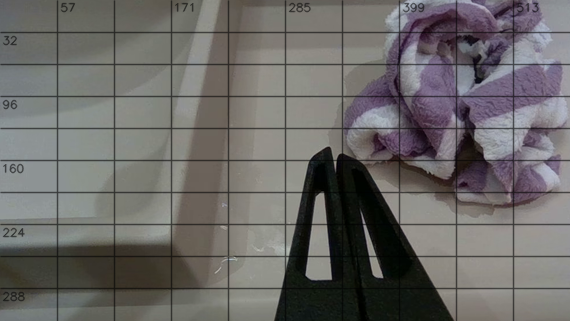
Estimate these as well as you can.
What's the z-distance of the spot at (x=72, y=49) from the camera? 0.452 m
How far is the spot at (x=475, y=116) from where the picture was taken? 0.216 m
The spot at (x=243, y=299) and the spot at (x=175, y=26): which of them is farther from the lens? The spot at (x=175, y=26)
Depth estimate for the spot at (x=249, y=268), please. 0.229 m
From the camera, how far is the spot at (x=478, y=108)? 0.217 m
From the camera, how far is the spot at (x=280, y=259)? 0.231 m
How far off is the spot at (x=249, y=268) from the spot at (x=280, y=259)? 0.020 m
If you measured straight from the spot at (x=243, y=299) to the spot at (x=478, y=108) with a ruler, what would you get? 0.181 m
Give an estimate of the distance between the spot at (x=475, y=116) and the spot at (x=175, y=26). 0.325 m
